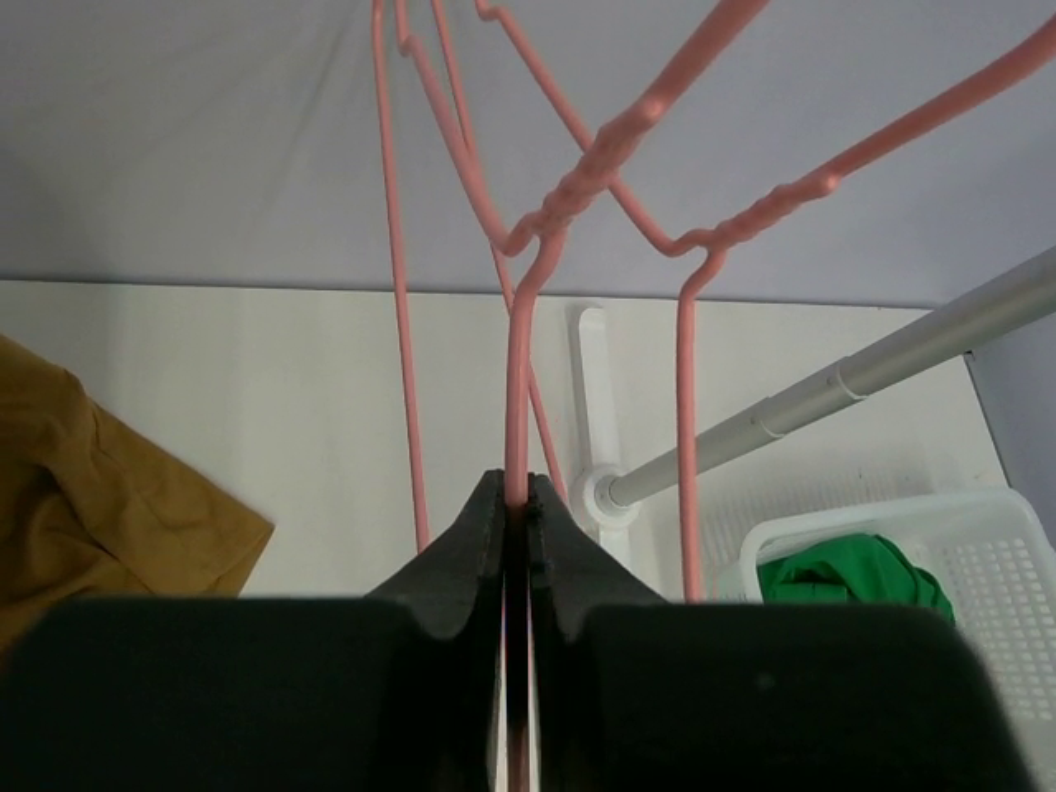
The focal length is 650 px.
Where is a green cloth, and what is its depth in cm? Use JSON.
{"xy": [855, 568], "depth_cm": 53.9}
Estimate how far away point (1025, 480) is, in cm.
80.3
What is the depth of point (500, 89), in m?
0.366
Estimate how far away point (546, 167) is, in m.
0.441
